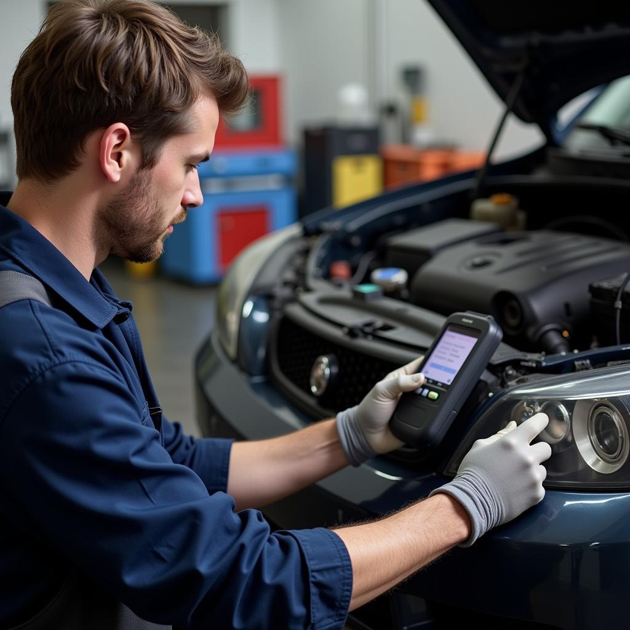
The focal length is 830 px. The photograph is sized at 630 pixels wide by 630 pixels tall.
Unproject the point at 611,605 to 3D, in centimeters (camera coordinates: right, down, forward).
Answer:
(40, 39, 112)

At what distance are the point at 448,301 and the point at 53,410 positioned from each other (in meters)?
1.04

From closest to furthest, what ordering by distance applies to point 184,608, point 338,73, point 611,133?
point 184,608 → point 611,133 → point 338,73

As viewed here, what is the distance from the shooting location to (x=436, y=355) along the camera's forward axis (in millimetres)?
1423

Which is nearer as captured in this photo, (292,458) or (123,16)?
(123,16)

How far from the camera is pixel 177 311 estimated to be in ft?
18.1

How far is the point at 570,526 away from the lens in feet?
3.75

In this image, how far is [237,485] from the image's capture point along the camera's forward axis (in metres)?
1.52

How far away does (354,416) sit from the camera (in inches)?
58.4

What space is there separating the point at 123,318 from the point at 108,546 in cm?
39

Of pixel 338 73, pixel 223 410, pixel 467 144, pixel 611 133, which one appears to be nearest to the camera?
pixel 223 410

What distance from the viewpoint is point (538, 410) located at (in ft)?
4.12

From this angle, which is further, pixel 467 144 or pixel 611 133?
pixel 467 144

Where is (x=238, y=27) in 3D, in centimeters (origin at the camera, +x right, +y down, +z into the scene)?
(-85, -320, 921)

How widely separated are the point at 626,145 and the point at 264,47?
7.90 meters

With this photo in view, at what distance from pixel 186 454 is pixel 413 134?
586 centimetres

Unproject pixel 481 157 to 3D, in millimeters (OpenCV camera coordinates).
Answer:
(1201, -1134, 5980)

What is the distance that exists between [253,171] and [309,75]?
9.82 ft

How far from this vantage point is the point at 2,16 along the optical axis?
825cm

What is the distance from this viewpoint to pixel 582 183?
6.98ft

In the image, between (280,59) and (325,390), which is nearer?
(325,390)

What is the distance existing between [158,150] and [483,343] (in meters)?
0.61

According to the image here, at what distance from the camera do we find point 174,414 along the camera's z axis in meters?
3.45
